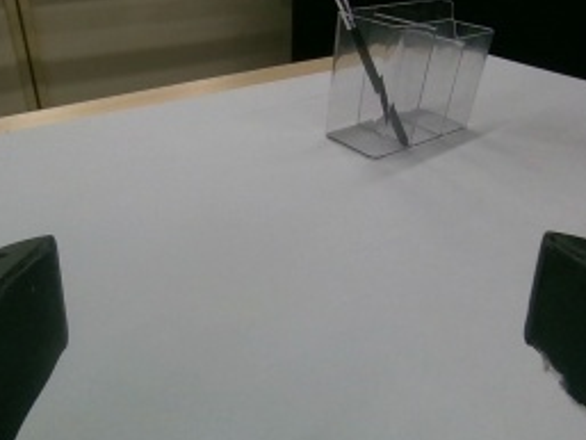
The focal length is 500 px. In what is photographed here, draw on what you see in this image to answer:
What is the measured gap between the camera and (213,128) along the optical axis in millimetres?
421

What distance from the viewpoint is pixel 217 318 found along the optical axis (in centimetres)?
23.4

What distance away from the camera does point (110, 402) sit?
0.189 metres

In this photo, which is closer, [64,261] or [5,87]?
[64,261]

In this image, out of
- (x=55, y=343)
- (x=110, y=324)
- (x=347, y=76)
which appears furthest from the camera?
(x=347, y=76)

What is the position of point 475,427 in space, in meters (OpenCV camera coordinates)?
(0.070, 0.080, 0.198)

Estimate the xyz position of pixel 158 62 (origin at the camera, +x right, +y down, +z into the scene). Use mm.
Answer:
(-433, -505, 1554)

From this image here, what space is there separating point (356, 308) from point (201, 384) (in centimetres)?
8.6

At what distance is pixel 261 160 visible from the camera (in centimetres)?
37.8

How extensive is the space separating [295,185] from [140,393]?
19.0 centimetres

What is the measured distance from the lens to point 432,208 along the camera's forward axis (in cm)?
33.6

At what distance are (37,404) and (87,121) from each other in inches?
11.35

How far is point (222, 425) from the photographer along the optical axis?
0.612 feet

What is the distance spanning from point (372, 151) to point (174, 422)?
264mm

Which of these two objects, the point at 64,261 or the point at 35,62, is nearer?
the point at 64,261

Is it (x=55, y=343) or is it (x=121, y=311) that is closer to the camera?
(x=55, y=343)

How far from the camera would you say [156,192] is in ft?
1.068

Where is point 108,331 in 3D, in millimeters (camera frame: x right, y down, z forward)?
(-85, 51, 220)

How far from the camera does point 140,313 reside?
232mm

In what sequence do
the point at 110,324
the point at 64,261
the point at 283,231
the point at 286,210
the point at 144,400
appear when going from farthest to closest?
the point at 286,210, the point at 283,231, the point at 64,261, the point at 110,324, the point at 144,400

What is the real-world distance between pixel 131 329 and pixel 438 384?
5.42 inches

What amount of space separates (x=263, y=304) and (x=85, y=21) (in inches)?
54.83

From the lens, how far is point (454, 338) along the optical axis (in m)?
0.237
